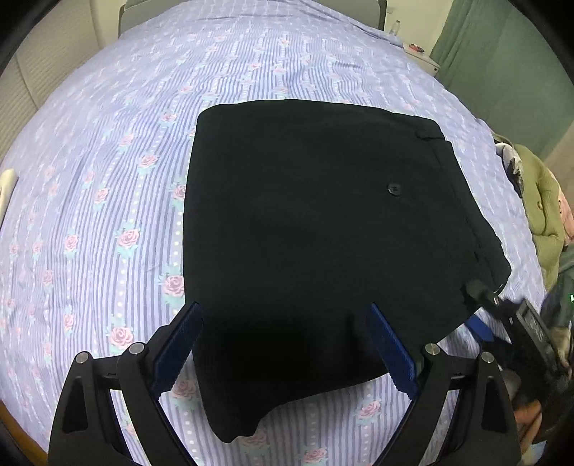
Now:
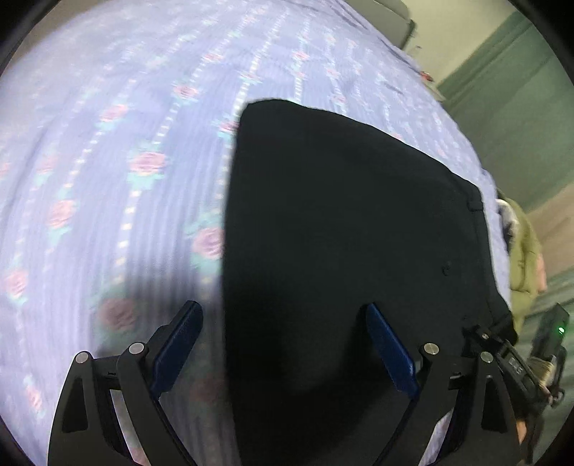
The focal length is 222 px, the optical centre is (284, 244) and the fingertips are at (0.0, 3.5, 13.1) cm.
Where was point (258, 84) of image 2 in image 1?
[215, 99]
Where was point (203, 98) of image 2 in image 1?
[179, 119]
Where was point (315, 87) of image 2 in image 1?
[261, 87]
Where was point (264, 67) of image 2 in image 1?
[222, 85]
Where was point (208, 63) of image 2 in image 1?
[182, 94]
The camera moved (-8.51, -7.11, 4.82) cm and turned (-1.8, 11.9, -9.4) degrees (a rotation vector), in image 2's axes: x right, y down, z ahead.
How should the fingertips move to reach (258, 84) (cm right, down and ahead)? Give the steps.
Match in image 1: (215, 99)
Lens distortion: too large to triangulate
Depth ≈ 17.5 cm
Right of the camera ≈ -2.5 cm
Down from the camera ≈ -15.7 cm
From the fingertips = (right, down, depth) − fingertips = (-2.5, -15.7, 17.5) − (0.0, 3.5, 13.1) = (-2.5, -19.2, 4.4) cm
Is that point where the fingertips would close? no
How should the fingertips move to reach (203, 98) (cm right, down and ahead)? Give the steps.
Match in image 1: (179, 119)
Lens distortion: too large to triangulate
Depth ≈ 14.7 cm
Right of the camera ≈ -6.7 cm
Down from the camera ≈ -12.2 cm
From the fingertips = (right, down, depth) − fingertips = (-6.7, -12.2, 14.7) − (0.0, 3.5, 13.1) = (-6.7, -15.7, 1.6) cm
Is that point where the fingertips would close? no
